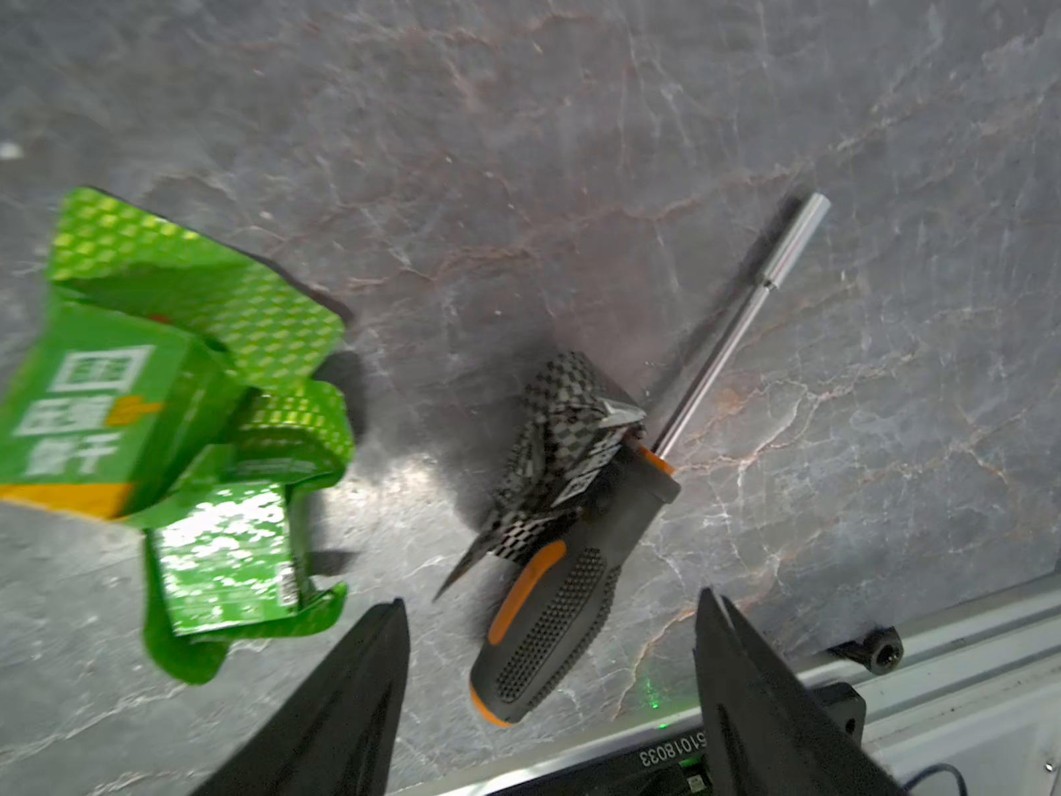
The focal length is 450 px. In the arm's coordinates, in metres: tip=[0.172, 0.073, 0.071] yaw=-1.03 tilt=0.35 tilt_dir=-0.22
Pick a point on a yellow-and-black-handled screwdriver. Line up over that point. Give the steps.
Yellow-and-black-handled screwdriver: at (557, 606)
Spot straight below the gripper: (511, 526)
Gap right in the image ~ 0.013 m
Gap up in the image ~ -0.023 m
Image right, in the arm's axes = (cos(yaw), sin(yaw)) = (cos(-1.03), sin(-1.03)) = (0.515, -0.857)
Image up, in the arm's axes = (-sin(yaw), cos(yaw)) = (0.857, 0.515)
Move = gap right * image right + gap up * image up = 0.013 * (0.515, -0.857) + (-0.023) * (0.857, 0.515) = (-0.013, -0.023) m
New position = tip + move = (0.172, 0.073) + (-0.013, -0.023) = (0.159, 0.050) m
Distance to move = sqrt((-0.013)**2 + (-0.023)**2) = 0.026 m
Lined up already (within 0.02 m)? 0.026 >= 0.02, so no
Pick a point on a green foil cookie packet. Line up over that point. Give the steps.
Green foil cookie packet: at (168, 424)
Spot straight below the gripper: (511, 526)
Gap right in the image ~ -0.080 m
Gap up in the image ~ 0.040 m
Image right, in the arm's axes = (cos(yaw), sin(yaw)) = (cos(-1.03), sin(-1.03)) = (0.515, -0.857)
Image up, in the arm's axes = (-sin(yaw), cos(yaw)) = (0.857, 0.515)
Move = gap right * image right + gap up * image up = -0.080 * (0.515, -0.857) + 0.040 * (0.857, 0.515) = (-0.007, 0.089) m
New position = tip + move = (0.172, 0.073) + (-0.007, 0.089) = (0.165, 0.162) m
Distance to move = sqrt((-0.007)**2 + 0.089**2) = 0.089 m
Lined up already (within 0.02 m)? 0.089 >= 0.02, so no
